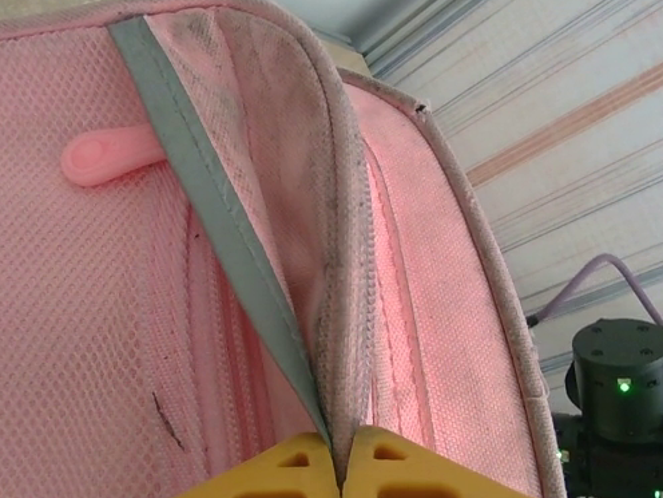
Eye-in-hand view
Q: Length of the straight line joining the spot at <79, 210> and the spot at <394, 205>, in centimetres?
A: 9.3 centimeters
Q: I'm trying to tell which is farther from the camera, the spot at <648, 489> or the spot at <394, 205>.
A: the spot at <648, 489>
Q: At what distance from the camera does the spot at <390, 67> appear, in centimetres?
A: 83.2 centimeters
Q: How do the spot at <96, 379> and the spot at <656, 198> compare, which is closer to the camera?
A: the spot at <96, 379>
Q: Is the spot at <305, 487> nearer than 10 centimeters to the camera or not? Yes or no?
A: yes
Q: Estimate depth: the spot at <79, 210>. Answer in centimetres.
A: 15.5 centimeters
